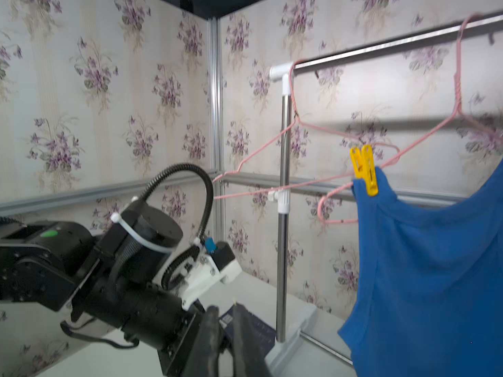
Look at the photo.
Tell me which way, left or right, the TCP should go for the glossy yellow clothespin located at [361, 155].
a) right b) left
a)

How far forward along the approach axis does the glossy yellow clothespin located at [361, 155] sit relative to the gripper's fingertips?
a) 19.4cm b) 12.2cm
a)

